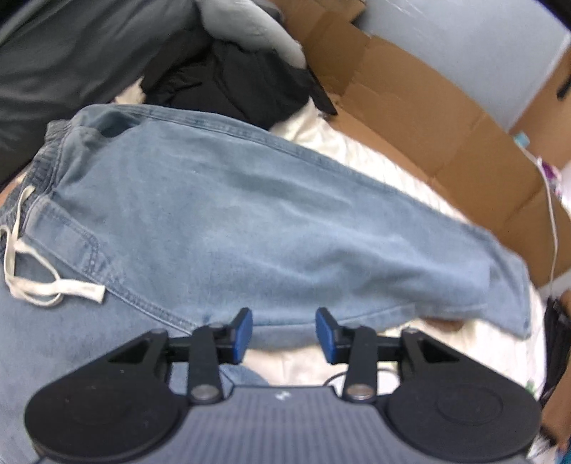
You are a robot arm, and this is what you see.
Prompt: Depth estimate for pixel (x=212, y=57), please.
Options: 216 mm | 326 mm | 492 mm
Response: 326 mm

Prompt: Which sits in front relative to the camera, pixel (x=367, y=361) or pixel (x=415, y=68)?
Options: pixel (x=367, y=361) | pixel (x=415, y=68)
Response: pixel (x=367, y=361)

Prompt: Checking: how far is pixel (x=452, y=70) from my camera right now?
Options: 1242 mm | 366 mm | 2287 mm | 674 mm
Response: 366 mm

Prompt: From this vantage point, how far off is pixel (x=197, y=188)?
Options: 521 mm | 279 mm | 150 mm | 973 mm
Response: 279 mm

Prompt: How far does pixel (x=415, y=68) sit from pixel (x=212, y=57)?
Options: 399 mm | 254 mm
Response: 399 mm

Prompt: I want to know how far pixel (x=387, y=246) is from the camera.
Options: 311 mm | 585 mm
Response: 311 mm

